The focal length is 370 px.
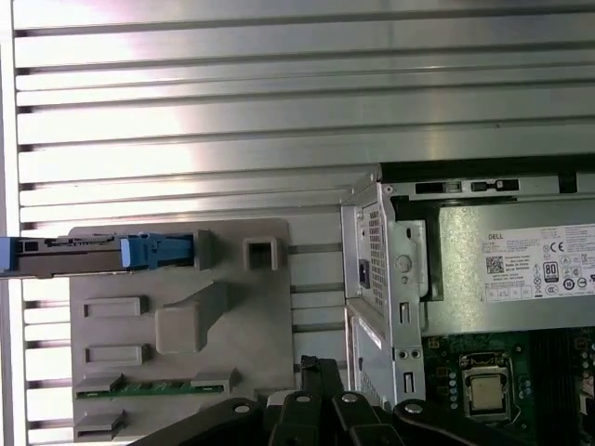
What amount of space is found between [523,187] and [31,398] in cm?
46.6

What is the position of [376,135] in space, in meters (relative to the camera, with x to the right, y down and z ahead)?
(0.081, -0.096, 0.379)

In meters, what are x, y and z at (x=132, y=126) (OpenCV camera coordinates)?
(-0.169, -0.103, 0.374)

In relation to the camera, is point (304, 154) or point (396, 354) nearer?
point (396, 354)

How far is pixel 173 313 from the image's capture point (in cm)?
22.5

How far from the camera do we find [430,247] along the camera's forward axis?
8.08 inches

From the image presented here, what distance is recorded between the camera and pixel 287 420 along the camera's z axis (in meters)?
0.10

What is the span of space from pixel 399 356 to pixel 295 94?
11.03 inches

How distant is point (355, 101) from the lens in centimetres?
37.9

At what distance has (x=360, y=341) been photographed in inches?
11.61

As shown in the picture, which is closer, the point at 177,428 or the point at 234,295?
the point at 177,428

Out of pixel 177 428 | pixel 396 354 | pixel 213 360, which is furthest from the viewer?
pixel 213 360

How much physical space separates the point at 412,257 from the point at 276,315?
0.20 meters

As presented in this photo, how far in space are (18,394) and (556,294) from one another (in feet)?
1.56

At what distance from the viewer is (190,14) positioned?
14.87 inches

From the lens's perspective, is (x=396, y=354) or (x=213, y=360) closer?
(x=396, y=354)

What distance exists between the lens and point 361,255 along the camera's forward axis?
1.136 feet

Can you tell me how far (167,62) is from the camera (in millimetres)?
377

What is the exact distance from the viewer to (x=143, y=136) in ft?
1.23

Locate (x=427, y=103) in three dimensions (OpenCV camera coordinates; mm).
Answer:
(135, -129, 381)

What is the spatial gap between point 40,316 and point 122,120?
21.5 centimetres

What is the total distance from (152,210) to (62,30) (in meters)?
0.21

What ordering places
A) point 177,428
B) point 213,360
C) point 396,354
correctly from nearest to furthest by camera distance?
point 177,428, point 396,354, point 213,360
